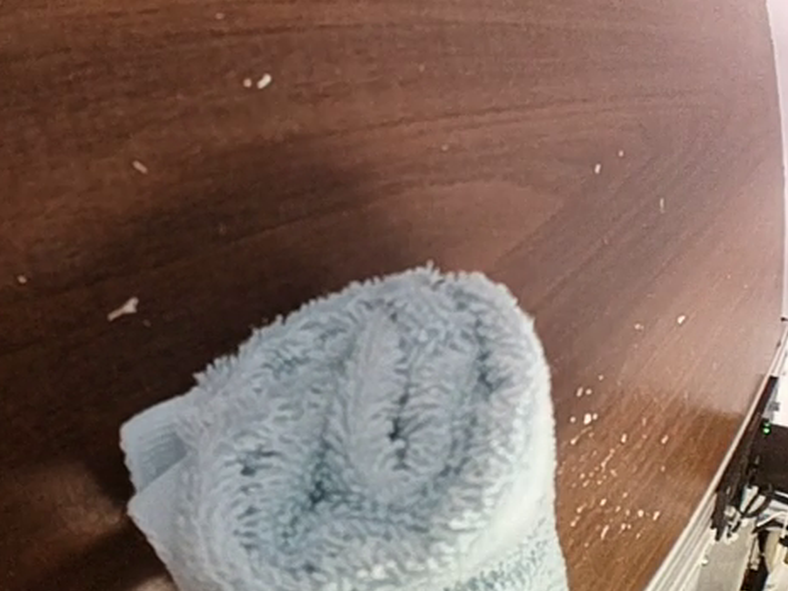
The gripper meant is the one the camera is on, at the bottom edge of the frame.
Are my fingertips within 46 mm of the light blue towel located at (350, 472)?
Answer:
yes
